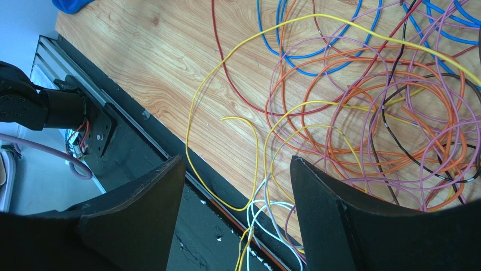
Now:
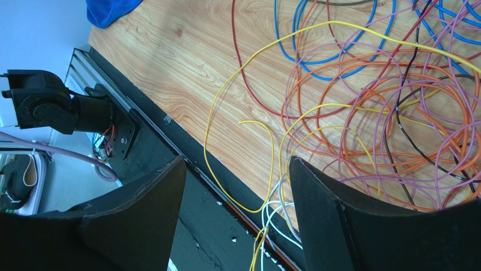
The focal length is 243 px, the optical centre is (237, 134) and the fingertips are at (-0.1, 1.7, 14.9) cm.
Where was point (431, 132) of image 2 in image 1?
[415, 130]
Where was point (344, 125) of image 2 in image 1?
[330, 123]
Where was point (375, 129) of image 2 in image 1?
[361, 128]
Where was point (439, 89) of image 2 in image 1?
[424, 87]
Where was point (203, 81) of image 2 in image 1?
[182, 74]
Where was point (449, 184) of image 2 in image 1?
[432, 183]
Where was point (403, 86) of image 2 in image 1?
[389, 85]
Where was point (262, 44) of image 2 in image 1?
[245, 36]
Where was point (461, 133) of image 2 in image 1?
[445, 133]
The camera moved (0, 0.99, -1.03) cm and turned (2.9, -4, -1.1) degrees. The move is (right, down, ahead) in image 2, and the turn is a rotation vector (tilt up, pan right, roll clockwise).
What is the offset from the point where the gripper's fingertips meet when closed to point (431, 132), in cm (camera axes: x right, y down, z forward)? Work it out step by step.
Same point in image 1: (415, 130)
Lens distortion: small
Without the rotation = (415, 130) rotated by (-2.9, 4, 1.1) degrees = (443, 146)
Parallax in y = 146 - 132 = 14 px
Pixels from centre = 146 - 134 = 12 px
Depth = (focal length · move down - pixels from centre · move ahead) / parallax = (243 · 0.99 - 12 · (-1.03)) / 14 = (240.57 - (-12.36)) / 14 = 252.93 / 14 = 18.1 cm
Right of the camera ≈ 14.6 cm
Down from the camera ≈ -0.2 cm
Offset = (right, down, depth) - fingertips = (14.6, -0.2, 18.1) - (-0.1, 1.7, 14.9) = (14.7, -1.9, 3.2) cm
Between the fingers? no
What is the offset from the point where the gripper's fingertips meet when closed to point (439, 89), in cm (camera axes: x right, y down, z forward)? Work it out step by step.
Same point in image 1: (424, 87)
Lens distortion: small
Without the rotation = (424, 87) rotated by (-2.9, 4, 1.1) degrees = (452, 101)
Parallax in x = 452 - 439 = 13 px
Pixels from centre = 452 - 237 = 215 px
Depth = (focal length · move right - pixels from centre · move ahead) / parallax = (243 · 0 - 215 · (-1.03)) / 13 = (0 - (-221.45)) / 13 = 221.45 / 13 = 17.0 cm
Right of the camera ≈ 14.3 cm
Down from the camera ≈ -3.2 cm
Offset = (right, down, depth) - fingertips = (14.3, -3.2, 17.0) - (-0.1, 1.7, 14.9) = (14.4, -4.9, 2.1) cm
Between the fingers? no
